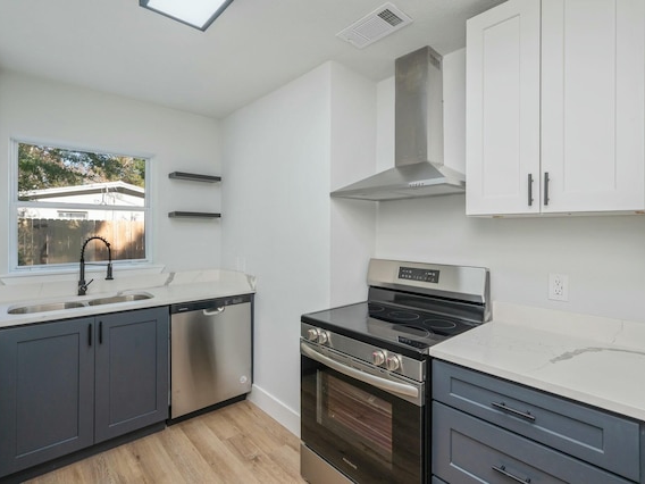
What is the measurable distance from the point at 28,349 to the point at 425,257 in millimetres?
2371

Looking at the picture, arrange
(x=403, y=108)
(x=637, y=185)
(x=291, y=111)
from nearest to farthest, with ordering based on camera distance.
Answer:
(x=637, y=185) → (x=403, y=108) → (x=291, y=111)

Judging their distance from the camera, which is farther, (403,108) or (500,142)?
(403,108)

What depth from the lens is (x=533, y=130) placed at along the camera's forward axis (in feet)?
5.00

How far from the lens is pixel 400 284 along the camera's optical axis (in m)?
2.26

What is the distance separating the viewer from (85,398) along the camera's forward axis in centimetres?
212

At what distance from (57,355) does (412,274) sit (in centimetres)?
217

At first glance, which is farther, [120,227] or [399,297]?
[120,227]

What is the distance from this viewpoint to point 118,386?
224cm

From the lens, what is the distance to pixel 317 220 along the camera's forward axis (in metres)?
2.33

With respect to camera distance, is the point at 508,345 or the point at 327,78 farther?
the point at 327,78

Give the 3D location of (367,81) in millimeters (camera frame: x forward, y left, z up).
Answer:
(2486, -317, 1138)

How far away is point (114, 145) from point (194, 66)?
41.8 inches

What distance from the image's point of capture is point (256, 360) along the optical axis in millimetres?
2895

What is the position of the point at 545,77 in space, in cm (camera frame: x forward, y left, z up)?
(149, -94, 69)

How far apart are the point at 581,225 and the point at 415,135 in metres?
0.94

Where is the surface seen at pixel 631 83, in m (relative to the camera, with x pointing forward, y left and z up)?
(1.28, -1.12, 0.57)

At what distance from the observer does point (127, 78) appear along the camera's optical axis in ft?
8.21

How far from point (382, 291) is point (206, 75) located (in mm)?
1945

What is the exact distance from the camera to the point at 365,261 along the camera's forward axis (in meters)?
2.48

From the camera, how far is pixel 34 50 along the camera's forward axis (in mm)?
2096

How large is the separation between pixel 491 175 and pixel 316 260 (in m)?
1.16

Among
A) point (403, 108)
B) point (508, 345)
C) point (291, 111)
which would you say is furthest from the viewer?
point (291, 111)
